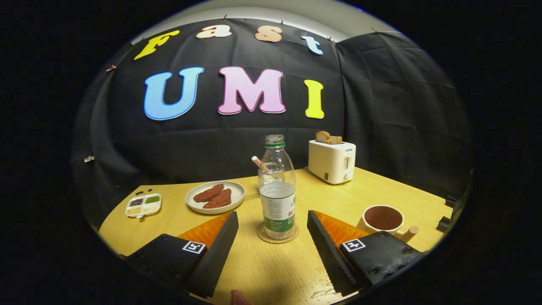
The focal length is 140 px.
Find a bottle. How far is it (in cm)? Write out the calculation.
Position in the image: (275, 172)
Edges: (258, 187), (294, 187)
Span in the image = 294 - 258 = 36 px
Physical span ~ 5.4 cm
Depth = focal length * physical span / span in the image = 140 * 5.4 / 36 = 21.0 cm
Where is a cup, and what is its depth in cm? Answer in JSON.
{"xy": [382, 218], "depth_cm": 16.5}
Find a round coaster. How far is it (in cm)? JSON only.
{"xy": [262, 235], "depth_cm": 22.9}
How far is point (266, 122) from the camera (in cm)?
64.8
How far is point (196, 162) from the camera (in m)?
0.53
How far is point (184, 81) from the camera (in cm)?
42.8
